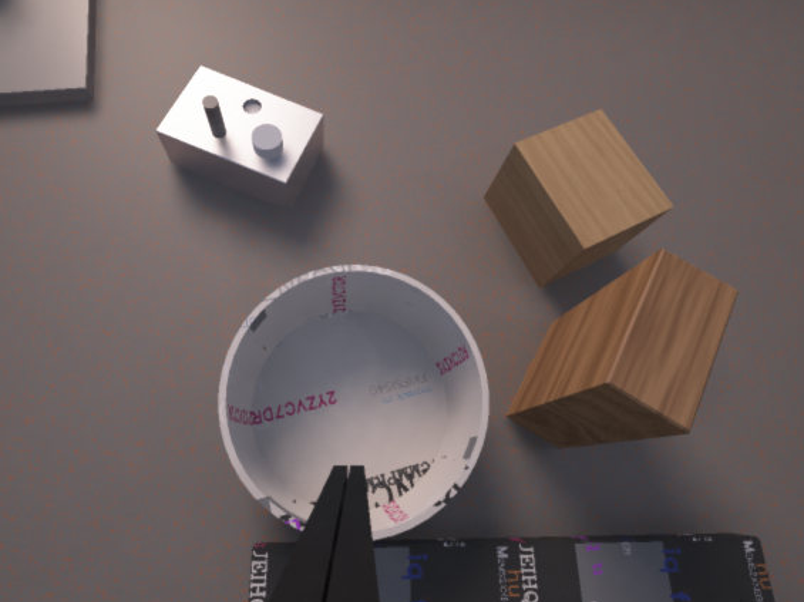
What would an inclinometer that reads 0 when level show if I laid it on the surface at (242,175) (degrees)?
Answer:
90
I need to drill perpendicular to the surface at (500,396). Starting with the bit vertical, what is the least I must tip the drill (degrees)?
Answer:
0
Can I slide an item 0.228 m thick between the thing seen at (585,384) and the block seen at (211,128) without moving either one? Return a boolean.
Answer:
False
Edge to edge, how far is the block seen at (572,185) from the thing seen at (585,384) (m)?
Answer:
0.019
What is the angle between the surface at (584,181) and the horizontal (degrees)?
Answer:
0
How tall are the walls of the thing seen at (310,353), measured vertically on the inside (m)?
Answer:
0.043
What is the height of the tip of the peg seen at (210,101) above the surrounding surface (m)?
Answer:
0.023
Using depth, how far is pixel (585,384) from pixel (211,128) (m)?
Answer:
0.195
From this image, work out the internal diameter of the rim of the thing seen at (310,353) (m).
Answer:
0.096
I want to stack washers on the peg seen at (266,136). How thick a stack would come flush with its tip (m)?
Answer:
0.008
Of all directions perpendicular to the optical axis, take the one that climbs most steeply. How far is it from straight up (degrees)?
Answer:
71
